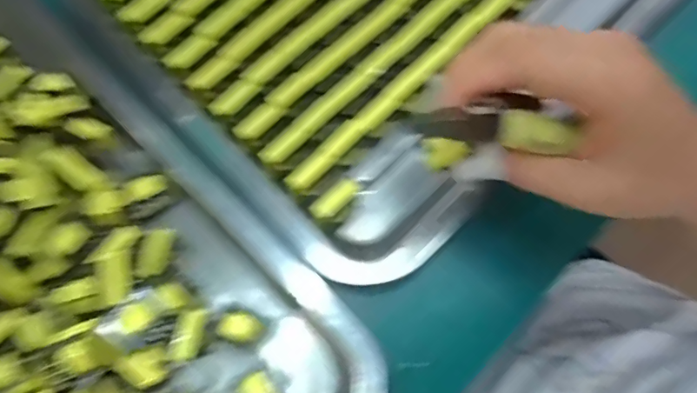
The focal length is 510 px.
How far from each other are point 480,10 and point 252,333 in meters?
0.22

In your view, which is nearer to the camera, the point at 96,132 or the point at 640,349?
the point at 96,132

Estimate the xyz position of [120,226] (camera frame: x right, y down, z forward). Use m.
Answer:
(-0.119, 0.016, 0.269)

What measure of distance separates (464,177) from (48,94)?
8.70 inches

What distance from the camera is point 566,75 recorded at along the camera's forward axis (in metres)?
0.19

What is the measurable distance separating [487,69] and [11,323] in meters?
0.23

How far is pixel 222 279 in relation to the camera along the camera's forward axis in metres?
0.28

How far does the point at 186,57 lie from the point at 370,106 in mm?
109

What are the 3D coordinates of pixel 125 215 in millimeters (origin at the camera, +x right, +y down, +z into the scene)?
(-116, 10, 269)

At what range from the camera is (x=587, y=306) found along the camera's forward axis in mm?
389

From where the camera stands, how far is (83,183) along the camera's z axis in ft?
0.85

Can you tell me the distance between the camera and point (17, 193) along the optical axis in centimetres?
24.6

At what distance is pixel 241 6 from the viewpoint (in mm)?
305

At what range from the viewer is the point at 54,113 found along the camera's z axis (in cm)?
27.6

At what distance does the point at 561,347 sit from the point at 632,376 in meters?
0.05

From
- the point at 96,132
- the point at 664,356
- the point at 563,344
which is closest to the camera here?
the point at 96,132

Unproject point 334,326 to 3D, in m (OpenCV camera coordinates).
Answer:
(-0.007, 0.065, 0.256)

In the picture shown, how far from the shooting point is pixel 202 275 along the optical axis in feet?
0.93

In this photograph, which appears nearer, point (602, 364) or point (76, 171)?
point (76, 171)

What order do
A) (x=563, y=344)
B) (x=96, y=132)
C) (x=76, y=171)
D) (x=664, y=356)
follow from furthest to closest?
(x=563, y=344) > (x=664, y=356) > (x=96, y=132) > (x=76, y=171)

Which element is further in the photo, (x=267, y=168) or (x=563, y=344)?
(x=563, y=344)

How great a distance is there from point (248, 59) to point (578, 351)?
11.31 inches

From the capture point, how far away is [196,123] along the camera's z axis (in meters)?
0.29
